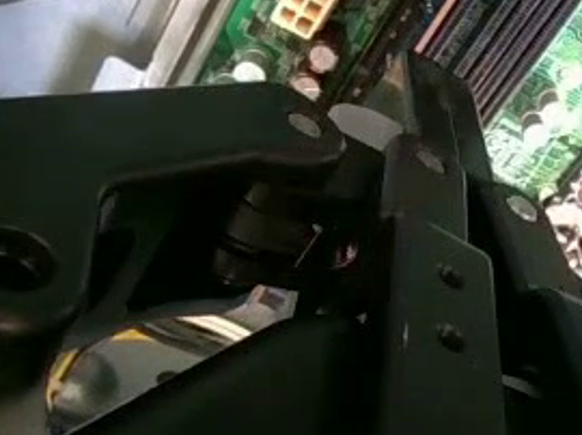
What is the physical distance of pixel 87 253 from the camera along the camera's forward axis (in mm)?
76

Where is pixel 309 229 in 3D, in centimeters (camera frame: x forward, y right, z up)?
(11.4, 0.3, -0.1)

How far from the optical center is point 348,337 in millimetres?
89

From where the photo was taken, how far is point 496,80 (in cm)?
19.8

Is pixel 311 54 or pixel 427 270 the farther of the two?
pixel 311 54

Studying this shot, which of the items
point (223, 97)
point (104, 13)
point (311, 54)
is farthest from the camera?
point (104, 13)

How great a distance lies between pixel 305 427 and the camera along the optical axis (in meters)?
0.076

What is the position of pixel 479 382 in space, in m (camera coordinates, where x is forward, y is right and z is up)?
(0.078, 0.017, -0.015)

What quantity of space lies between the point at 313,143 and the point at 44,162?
0.039 metres

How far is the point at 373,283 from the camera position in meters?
0.092

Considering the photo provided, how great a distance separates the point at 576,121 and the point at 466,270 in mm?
130

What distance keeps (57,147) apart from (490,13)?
132 mm

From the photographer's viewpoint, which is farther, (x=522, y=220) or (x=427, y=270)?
(x=522, y=220)

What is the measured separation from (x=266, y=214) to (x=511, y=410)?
0.039m

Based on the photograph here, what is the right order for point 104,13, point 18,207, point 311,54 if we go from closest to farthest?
point 18,207
point 311,54
point 104,13

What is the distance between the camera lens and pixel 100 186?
0.275ft

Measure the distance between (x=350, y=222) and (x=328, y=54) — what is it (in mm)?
88

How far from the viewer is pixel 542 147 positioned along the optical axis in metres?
0.214

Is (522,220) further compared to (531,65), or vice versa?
(531,65)

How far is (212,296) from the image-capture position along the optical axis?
4.24 inches

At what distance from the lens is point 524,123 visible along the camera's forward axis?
0.690ft

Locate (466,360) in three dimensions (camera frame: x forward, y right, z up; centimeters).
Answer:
(8.0, 1.6, -1.3)
